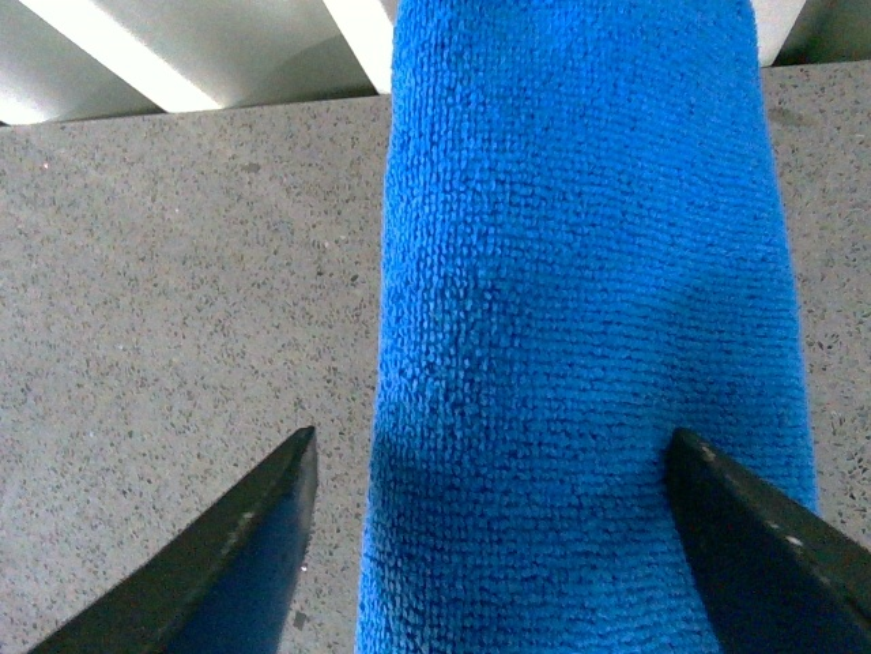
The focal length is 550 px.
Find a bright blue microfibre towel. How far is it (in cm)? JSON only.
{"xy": [585, 329], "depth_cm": 9.7}
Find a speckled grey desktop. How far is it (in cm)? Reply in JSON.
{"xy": [177, 300], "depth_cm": 31.3}
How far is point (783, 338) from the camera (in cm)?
11.0
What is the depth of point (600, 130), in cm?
10.5
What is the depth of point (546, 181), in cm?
10.0
